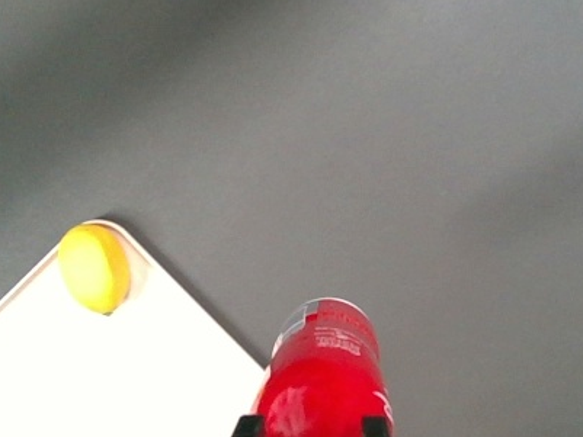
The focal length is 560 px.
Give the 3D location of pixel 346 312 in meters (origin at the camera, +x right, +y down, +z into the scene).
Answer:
(0.025, 0.043, 0.252)

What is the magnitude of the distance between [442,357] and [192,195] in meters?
0.288

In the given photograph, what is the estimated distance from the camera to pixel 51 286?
1.799 ft

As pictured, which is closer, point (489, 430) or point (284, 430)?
point (284, 430)

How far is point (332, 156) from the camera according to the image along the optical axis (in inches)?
20.60

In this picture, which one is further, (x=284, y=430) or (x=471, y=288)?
(x=471, y=288)

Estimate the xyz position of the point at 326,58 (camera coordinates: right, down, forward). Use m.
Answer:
(0.032, -0.144, 0.515)

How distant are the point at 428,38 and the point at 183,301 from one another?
334 mm

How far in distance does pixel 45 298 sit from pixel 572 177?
0.514 metres

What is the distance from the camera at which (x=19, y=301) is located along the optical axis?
21.71 inches

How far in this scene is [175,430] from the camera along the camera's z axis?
557 mm

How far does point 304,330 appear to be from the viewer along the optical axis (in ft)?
0.737

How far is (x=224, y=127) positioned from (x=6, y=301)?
0.267 metres

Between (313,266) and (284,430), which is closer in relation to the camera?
(284,430)

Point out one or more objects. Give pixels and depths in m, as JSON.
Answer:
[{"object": "tray", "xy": [58, 399], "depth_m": 0.560}, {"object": "bottle", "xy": [320, 414], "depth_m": 0.157}]

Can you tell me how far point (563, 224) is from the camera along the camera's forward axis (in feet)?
1.698

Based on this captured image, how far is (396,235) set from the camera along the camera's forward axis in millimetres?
527

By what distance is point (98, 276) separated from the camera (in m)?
0.501
